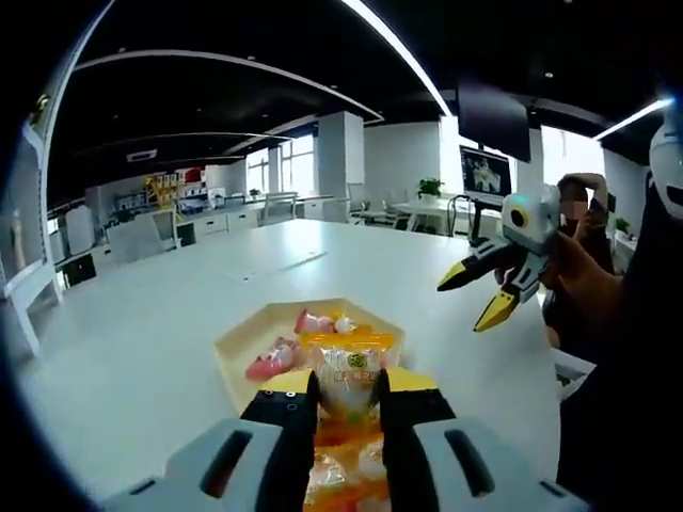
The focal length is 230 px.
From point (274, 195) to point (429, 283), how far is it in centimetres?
251.1

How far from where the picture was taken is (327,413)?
0.288 ft

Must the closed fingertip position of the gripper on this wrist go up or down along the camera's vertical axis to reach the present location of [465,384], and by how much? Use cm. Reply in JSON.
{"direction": "down", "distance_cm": 8.3}

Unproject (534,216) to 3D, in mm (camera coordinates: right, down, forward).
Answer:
(208, -50, 185)

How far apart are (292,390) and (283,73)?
11.640ft

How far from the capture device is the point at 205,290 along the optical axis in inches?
16.19

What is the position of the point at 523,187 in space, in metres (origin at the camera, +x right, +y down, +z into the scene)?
(3.223, -1.358, 3.070)

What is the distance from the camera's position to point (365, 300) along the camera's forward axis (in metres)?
0.387

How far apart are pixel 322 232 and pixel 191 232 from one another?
1.689m

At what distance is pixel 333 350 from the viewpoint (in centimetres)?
9.8

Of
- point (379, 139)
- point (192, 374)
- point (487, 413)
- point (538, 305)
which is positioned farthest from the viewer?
point (379, 139)

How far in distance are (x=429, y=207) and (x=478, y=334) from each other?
7.229 feet

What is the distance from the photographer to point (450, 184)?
3968mm

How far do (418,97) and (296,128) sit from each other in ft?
10.068

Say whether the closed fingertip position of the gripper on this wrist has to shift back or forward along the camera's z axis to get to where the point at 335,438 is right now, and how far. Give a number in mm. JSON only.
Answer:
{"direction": "back", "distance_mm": 44}

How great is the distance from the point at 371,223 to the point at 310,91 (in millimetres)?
2596

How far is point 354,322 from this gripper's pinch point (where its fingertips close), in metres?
0.134

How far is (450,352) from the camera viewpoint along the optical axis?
246mm

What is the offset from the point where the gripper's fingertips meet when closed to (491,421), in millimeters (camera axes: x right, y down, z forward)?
(137, 101, 14)

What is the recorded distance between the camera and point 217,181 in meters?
5.966

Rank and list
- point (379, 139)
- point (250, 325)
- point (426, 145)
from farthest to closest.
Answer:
point (379, 139), point (426, 145), point (250, 325)

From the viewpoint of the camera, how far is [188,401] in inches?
6.19

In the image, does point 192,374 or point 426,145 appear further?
point 426,145

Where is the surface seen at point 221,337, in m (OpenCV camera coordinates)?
(-0.148, 0.089, 0.221)

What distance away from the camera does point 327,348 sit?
0.099 meters

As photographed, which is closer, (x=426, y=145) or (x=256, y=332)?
(x=256, y=332)

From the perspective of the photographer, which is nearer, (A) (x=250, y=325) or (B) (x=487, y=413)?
(B) (x=487, y=413)
